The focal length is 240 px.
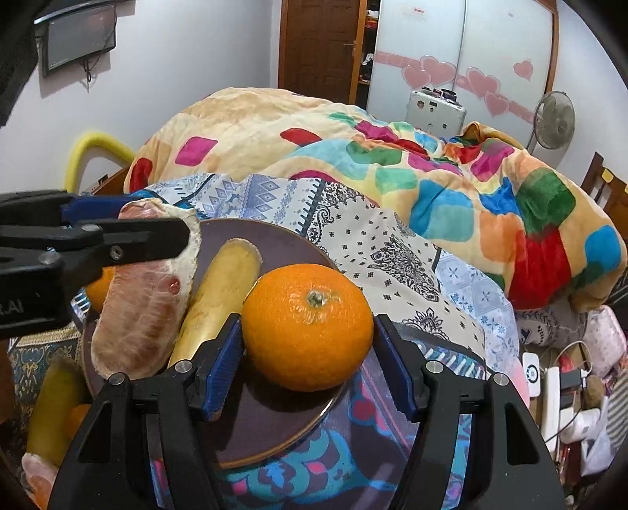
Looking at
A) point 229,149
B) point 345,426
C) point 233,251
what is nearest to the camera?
point 345,426

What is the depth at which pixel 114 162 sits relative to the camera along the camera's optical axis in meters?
0.930

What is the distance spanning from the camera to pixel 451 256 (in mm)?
320

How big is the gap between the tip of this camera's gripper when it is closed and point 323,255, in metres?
0.068

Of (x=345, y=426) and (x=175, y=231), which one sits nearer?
(x=175, y=231)

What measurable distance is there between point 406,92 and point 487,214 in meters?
1.582

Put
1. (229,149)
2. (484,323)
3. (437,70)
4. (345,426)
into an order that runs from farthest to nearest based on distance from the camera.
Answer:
(437,70)
(229,149)
(484,323)
(345,426)

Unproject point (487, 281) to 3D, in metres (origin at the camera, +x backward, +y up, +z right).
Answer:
(-0.304, -0.033, 0.283)

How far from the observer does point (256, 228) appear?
210 millimetres

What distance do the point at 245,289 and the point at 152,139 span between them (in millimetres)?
652

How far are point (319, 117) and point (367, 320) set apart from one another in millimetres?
649

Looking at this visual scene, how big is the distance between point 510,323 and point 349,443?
35.2 cm

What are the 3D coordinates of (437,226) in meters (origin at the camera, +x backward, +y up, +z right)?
(-0.350, 0.054, 0.212)

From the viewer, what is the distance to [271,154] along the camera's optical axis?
0.421m

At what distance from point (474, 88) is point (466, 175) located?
1333mm

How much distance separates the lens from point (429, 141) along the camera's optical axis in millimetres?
716

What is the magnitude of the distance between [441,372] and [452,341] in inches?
4.08

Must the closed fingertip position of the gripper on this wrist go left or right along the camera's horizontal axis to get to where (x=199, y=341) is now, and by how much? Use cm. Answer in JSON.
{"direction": "left", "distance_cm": 5.4}

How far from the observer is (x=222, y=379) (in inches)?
3.07

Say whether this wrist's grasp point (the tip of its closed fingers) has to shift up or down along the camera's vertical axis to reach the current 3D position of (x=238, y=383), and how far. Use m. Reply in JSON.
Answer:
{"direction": "down", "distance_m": 0.034}

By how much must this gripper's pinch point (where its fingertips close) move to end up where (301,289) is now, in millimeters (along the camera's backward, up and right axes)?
(26, 24, -4)

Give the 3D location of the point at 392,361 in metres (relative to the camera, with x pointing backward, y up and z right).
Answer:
(-0.083, -0.039, 0.033)

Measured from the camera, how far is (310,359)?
91 millimetres

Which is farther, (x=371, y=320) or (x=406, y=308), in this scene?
(x=406, y=308)

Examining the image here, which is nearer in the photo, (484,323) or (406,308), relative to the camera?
(406,308)

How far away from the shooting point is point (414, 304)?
0.168m

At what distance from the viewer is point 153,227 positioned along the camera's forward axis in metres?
0.084
